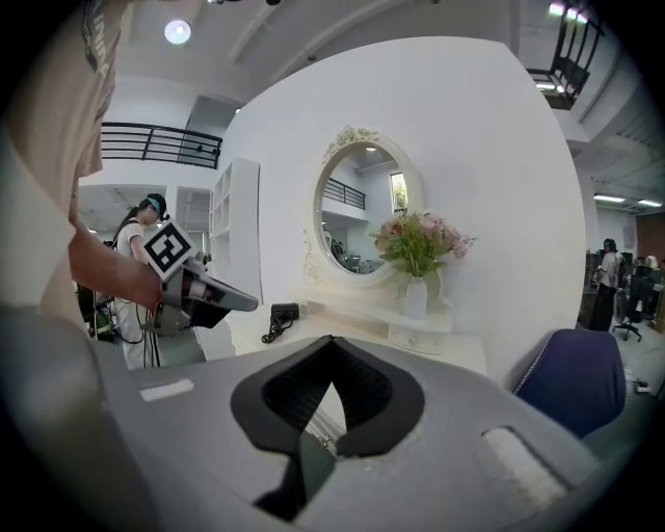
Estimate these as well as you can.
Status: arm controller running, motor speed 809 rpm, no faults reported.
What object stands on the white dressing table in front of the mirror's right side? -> A white vase of flowers
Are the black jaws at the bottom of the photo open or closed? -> The gripper looks partly open, with a gap between its jaws.
The spot @ (414, 340) or the surface at (243, 286), which one's closer? -> the spot @ (414, 340)
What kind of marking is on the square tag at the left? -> A black and white blocky pattern
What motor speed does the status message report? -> 809 rpm
distance from camera to the surface at (426, 285)? A rough figure will do. -> 42 centimeters
